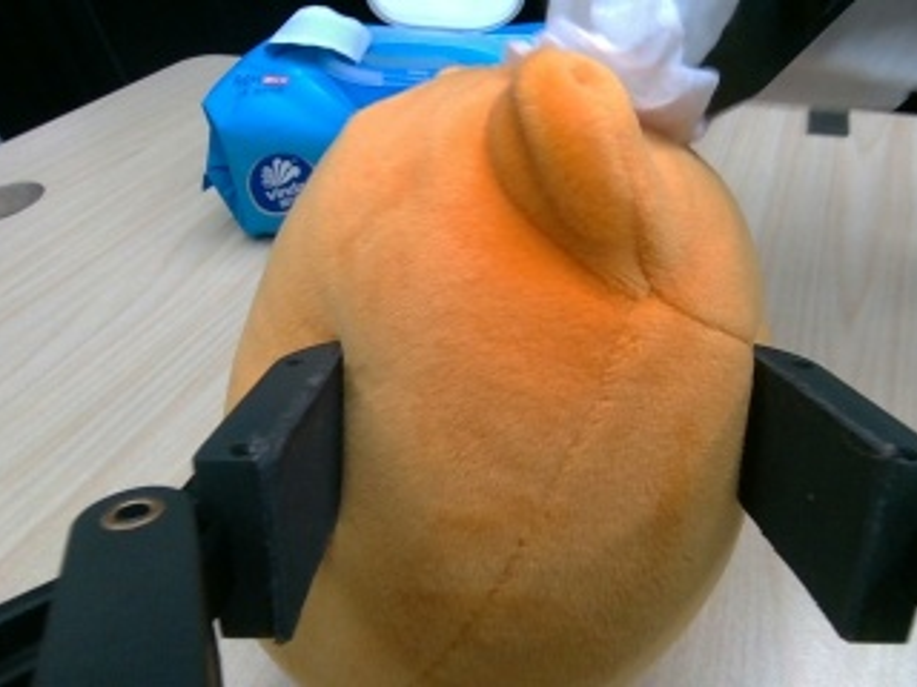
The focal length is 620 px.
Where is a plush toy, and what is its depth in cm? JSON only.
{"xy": [522, 330], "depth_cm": 7.9}
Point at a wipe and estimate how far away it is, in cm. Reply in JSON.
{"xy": [629, 50], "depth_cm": 9.7}
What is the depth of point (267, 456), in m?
0.064
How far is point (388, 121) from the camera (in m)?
0.094
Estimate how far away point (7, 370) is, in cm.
25.2
